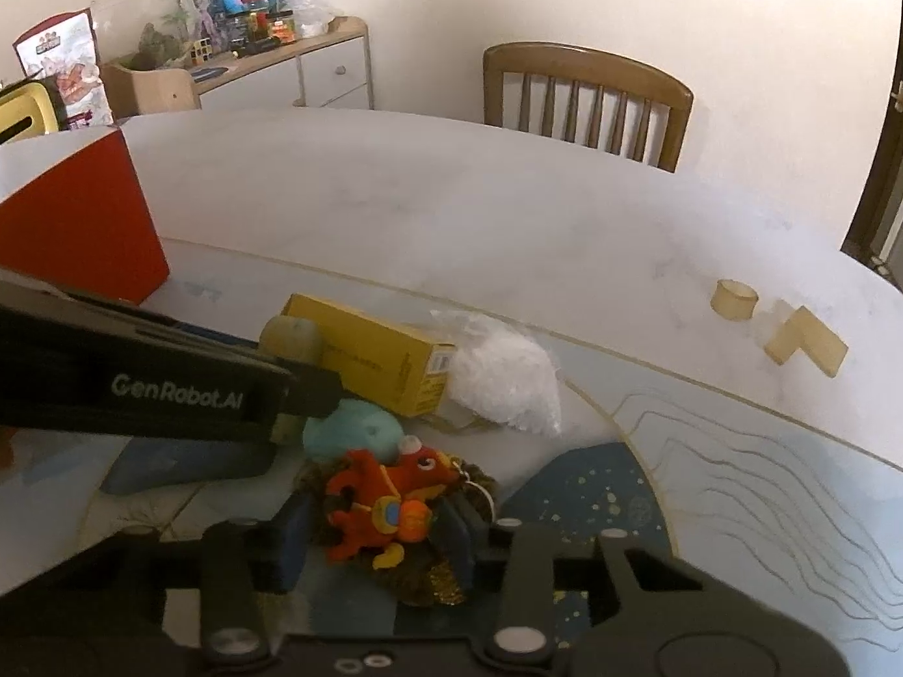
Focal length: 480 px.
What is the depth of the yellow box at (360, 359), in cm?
18.3
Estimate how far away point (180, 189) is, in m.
0.40
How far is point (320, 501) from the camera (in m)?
0.15
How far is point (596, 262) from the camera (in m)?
0.28
